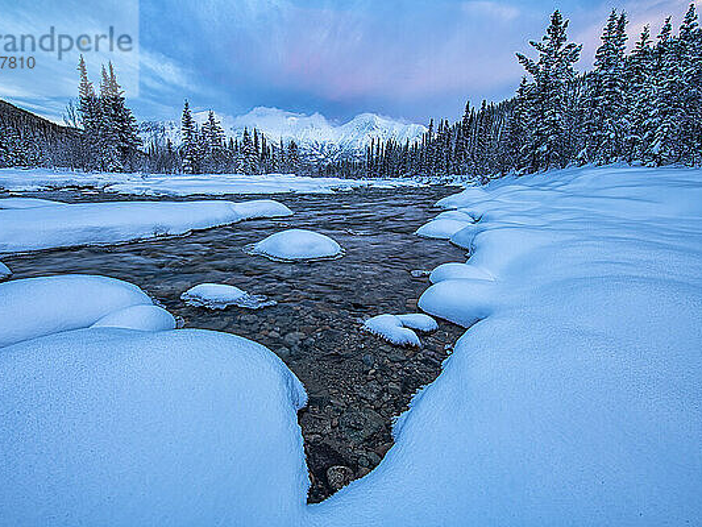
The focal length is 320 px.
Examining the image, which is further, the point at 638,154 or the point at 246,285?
the point at 638,154

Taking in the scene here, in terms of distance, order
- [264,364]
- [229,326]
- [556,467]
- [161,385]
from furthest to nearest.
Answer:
[229,326] → [264,364] → [161,385] → [556,467]

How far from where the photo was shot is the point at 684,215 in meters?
5.72

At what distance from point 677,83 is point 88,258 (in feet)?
69.8

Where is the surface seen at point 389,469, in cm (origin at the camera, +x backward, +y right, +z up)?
(-151, 17, -95)

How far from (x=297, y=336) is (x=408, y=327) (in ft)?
3.75

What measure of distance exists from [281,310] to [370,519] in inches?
109

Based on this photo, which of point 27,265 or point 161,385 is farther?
point 27,265

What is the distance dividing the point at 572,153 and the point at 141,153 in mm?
46526

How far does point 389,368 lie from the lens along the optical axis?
274 cm

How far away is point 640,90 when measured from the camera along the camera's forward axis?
1718 centimetres

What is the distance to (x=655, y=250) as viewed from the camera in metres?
3.62

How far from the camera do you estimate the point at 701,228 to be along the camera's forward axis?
15.5ft

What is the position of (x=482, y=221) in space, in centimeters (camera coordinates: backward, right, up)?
(-837, 330, 105)

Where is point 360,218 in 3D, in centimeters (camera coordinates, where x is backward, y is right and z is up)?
(-1183, 31, 165)

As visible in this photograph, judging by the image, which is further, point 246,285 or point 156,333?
point 246,285

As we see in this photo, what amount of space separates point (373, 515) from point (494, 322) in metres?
1.78

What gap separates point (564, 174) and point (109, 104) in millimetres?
44880

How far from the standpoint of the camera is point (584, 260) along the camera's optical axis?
144 inches

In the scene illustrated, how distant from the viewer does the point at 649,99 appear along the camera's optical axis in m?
15.4

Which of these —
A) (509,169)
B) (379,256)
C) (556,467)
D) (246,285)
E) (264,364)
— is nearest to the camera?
(556,467)

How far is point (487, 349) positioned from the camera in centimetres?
221

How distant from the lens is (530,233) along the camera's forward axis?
5.29 meters
